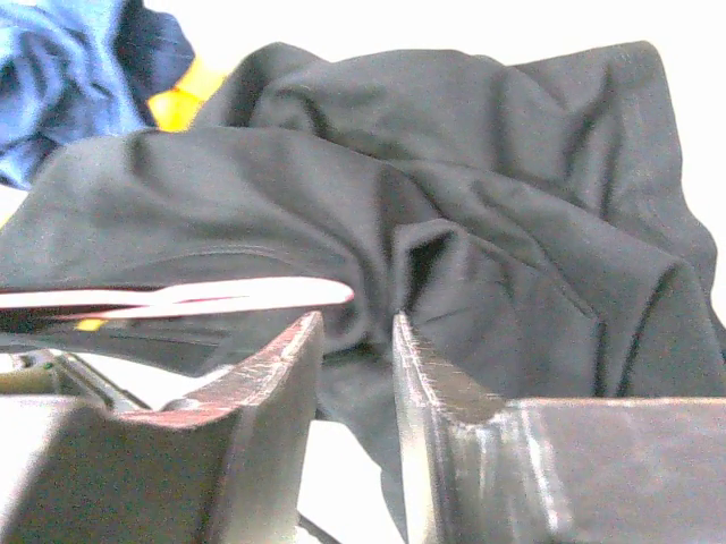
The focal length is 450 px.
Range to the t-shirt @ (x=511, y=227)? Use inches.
8.9 inches
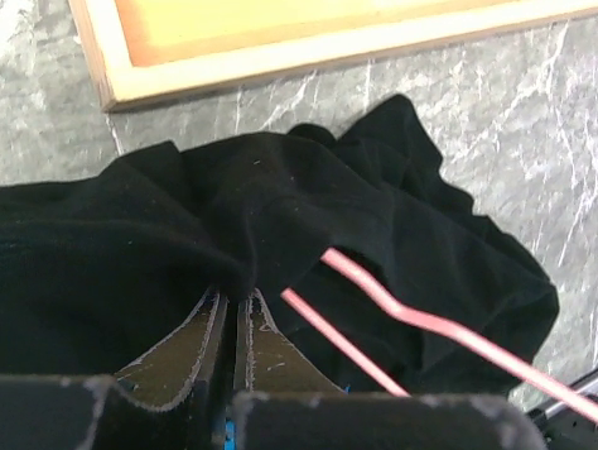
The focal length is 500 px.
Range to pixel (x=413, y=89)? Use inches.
16.5 inches
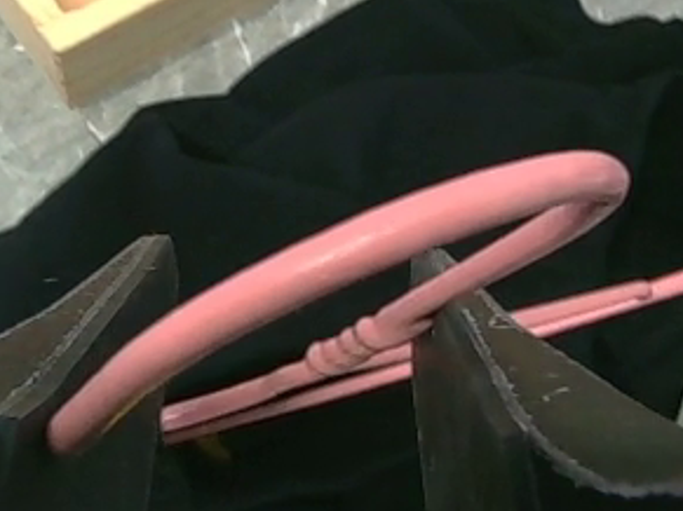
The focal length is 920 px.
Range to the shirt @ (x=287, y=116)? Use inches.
15.2 inches
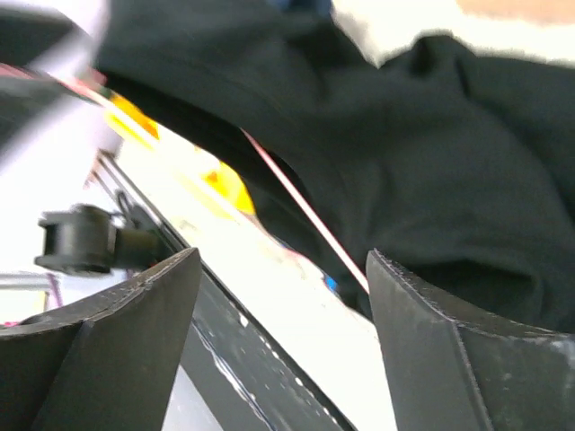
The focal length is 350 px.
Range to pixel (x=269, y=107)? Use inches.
8.0 inches
